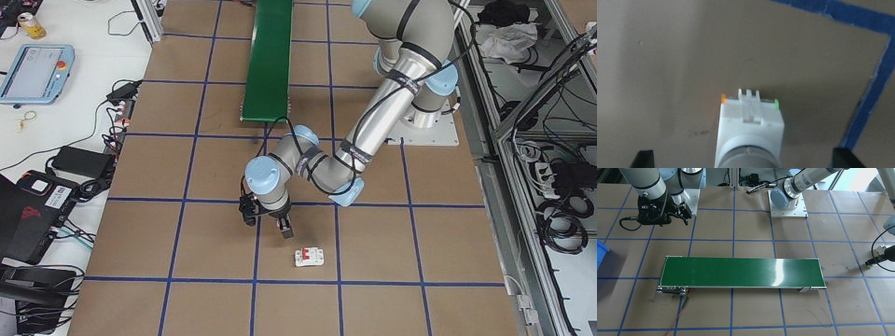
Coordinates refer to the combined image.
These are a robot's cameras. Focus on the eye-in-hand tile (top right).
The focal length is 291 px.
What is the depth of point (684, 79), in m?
0.164
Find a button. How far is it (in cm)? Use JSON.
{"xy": [749, 148], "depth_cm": 12.2}
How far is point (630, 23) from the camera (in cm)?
15.5
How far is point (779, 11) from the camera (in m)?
0.150
